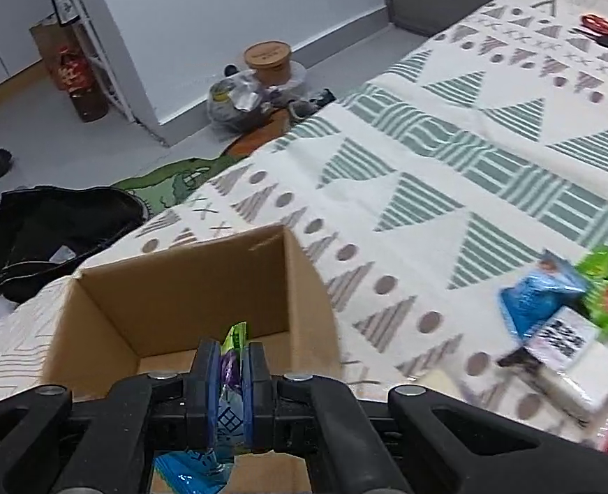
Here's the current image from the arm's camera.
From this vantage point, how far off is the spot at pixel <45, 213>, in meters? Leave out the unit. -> 0.992
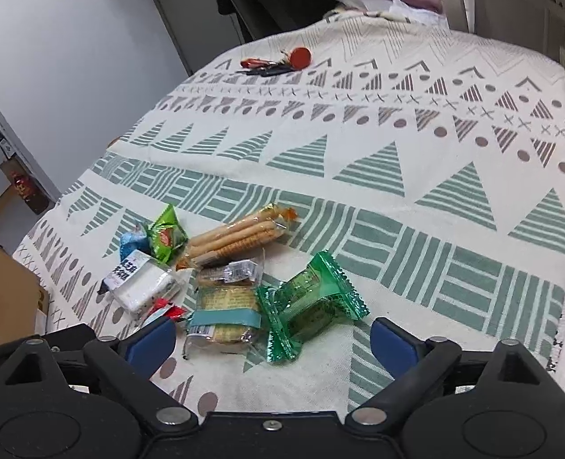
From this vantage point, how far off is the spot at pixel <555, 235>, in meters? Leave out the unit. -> 0.200
